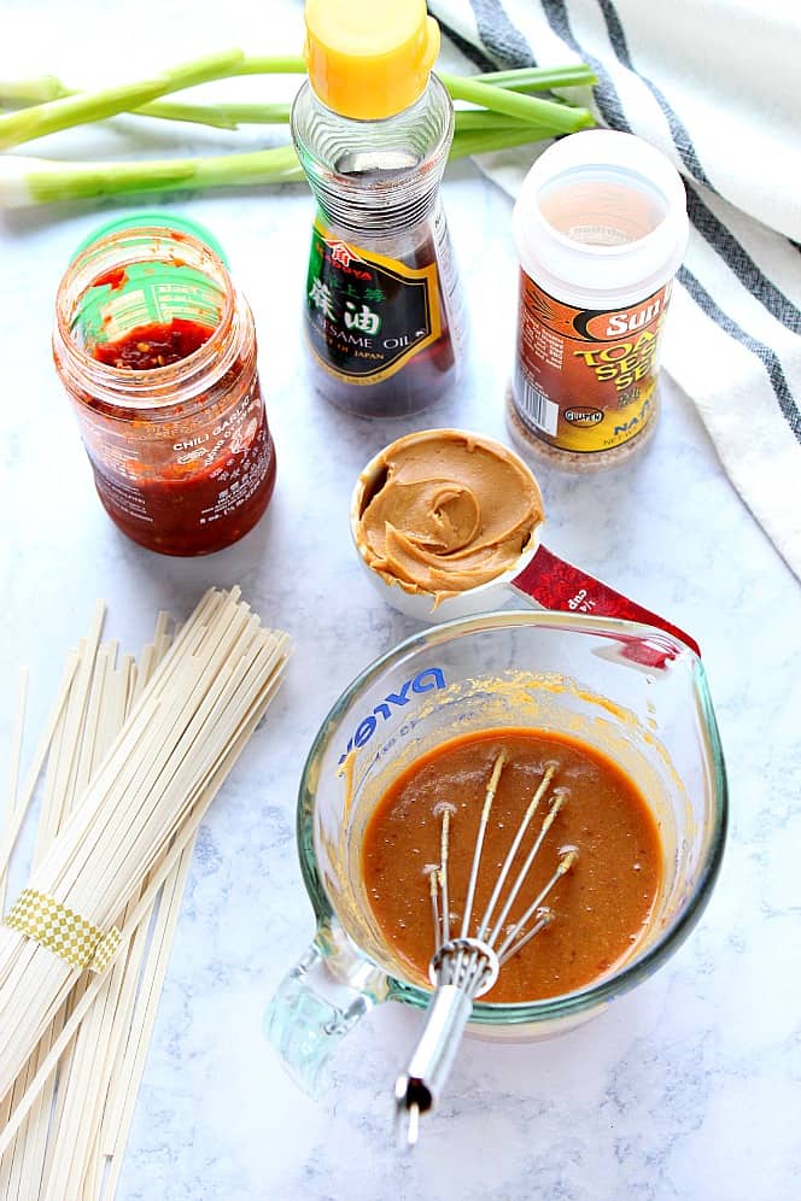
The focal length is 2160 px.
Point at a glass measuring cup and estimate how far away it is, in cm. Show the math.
Position in the image: (465, 702)
Edges: (265, 1024), (685, 648)
Apparent size = √((685 - 265)² + (1024 - 648)²) = 564 px
Physical size ≈ 16.4 cm
Depth = focal length × physical size / apparent size = 2160 × 16.4 / 564 = 62.8 cm
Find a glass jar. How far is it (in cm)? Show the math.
Position in the image: (164, 387)
Edges: (126, 223), (205, 551)
Apparent size = √((205 - 126)² + (551 - 223)²) = 337 px
Physical size ≈ 10.6 cm
Depth = focal length × physical size / apparent size = 2160 × 10.6 / 337 = 67.9 cm
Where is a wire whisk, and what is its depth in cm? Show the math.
Position in the image: (481, 947)
Edges: (405, 1142), (554, 762)
Apparent size = √((554 - 405)² + (1142 - 762)²) = 408 px
Physical size ≈ 10.8 cm
Depth = focal length × physical size / apparent size = 2160 × 10.8 / 408 = 57.2 cm
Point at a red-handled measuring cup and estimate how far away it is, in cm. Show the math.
Position in the image: (516, 580)
Edges: (350, 515), (700, 652)
Apparent size = √((700 - 350)² + (652 - 515)²) = 376 px
Physical size ≈ 12.0 cm
Depth = focal length × physical size / apparent size = 2160 × 12.0 / 376 = 68.9 cm
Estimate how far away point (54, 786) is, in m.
0.692
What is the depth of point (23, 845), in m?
0.691
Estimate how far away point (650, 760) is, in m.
0.652
